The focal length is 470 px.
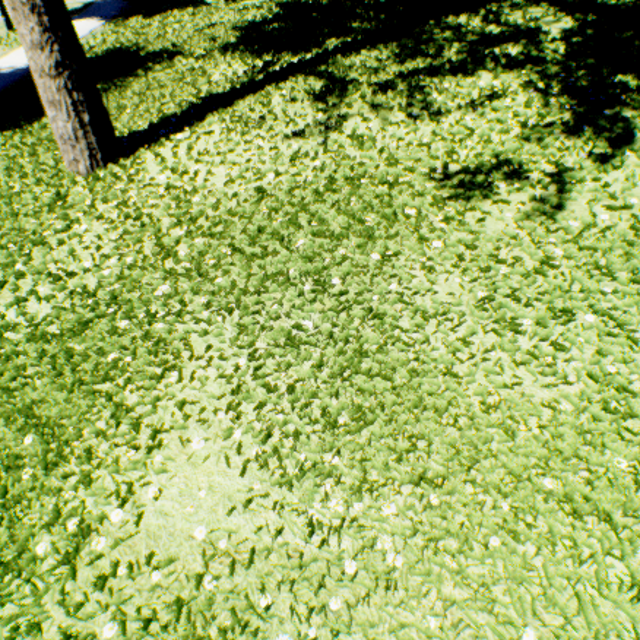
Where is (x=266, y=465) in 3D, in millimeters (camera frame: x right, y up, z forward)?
(-375, -1003, 3250)

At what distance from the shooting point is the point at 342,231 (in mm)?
4938

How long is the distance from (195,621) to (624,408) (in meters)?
3.10

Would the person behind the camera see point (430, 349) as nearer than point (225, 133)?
Yes

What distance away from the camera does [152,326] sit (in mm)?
4376

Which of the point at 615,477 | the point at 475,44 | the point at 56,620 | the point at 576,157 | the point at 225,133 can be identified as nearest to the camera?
the point at 56,620

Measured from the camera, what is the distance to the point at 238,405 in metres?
3.65

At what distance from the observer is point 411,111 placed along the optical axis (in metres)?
6.72

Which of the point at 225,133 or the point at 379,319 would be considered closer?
the point at 379,319

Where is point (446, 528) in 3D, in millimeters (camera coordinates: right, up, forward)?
(758, -1255, 2899)

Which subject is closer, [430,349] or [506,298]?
[430,349]

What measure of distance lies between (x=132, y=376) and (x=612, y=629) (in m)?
3.57

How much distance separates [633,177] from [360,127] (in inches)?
133

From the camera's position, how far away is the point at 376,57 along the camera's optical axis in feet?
26.9

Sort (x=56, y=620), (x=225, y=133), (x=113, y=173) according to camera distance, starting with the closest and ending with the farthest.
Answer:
(x=56, y=620) → (x=113, y=173) → (x=225, y=133)

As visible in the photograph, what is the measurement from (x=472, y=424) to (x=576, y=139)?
4327 millimetres

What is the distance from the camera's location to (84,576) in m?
2.92

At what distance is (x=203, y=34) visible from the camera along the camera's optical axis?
11.0 m

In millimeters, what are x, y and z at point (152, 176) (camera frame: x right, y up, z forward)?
(-2359, 2028, 6419)

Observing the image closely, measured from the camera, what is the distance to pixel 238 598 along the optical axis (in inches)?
108

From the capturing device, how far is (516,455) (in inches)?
125

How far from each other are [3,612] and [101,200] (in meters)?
4.73

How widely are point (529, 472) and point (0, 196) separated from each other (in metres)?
7.29
